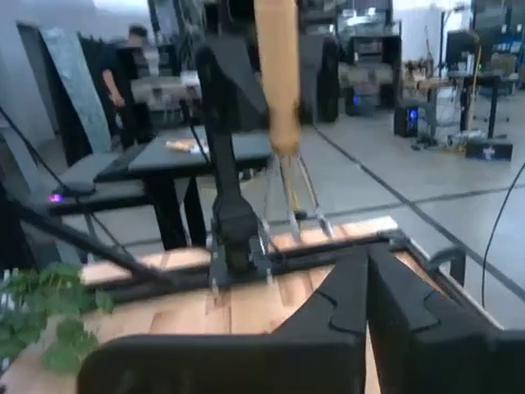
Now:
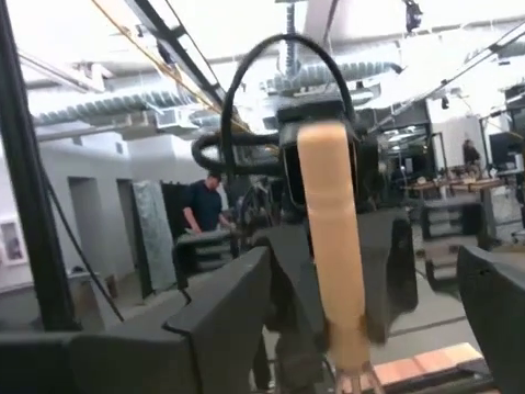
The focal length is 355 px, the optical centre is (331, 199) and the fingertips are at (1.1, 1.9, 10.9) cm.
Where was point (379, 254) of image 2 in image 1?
[312, 65]
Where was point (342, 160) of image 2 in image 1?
out of view
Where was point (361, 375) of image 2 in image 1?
[291, 157]
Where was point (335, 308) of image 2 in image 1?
[276, 91]
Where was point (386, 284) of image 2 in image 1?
[316, 93]
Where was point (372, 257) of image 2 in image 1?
[305, 66]
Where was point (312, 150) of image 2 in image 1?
out of view
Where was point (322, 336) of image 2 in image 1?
[265, 117]
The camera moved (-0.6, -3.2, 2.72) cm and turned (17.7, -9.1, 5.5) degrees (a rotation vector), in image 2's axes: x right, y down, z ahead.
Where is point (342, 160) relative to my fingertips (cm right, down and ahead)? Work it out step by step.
In image 1: out of view, so can't triangulate
Depth by eye: about 11.3 cm
Right of the camera = (x - centre x) * depth / focal length = (342 - 331) * 11.3 / 355 = 0.4 cm
Down from the camera = (y - centre y) * depth / focal length = (160 - 199) * 11.3 / 355 = -1.2 cm
From the fingertips = (right, down, depth) - fingertips = (0.4, -1.2, 11.3) - (1.1, 1.9, 10.9) = (-0.7, -3.1, 0.4) cm
Between the fingers? no
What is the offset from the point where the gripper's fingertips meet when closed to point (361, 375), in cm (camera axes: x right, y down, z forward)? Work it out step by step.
In image 1: (291, 157)
Lens distortion: small
Without the rotation = (291, 157) rotated by (-17.7, 9.1, -5.5) degrees = (349, 269)
Parallax in y = 269 - 375 = -106 px
Pixels from centre = 269 - 199 = 70 px
Depth = (focal length * move down - pixels from centre * move ahead) / parallax = (355 * (-3.2) - 70 * 2.72) / (-106) = (-1136 - 190.4) / (-106) = -1326.4 / (-106) = 12.5 cm
Right of the camera = (x - centre x) * depth / focal length = (361 - 331) * 12.5 / 355 = 1.1 cm
Down from the camera = (y - centre y) * depth / focal length = (375 - 199) * 12.5 / 355 = 6.2 cm
From the fingertips = (right, down, depth) - fingertips = (1.1, 6.2, 12.5) - (1.1, 1.9, 10.9) = (0.0, 4.3, 1.6) cm
Between the fingers? no
